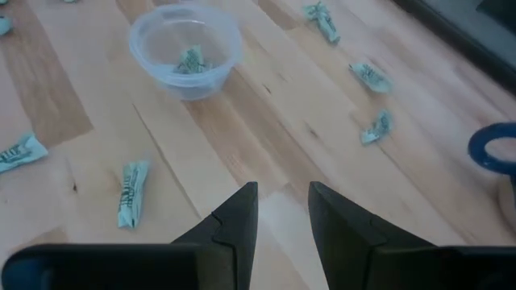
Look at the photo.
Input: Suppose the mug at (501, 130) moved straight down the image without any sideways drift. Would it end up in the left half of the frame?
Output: no
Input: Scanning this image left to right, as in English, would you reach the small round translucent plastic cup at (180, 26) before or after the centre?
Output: before
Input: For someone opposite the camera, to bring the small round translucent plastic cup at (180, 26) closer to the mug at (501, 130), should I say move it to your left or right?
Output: left
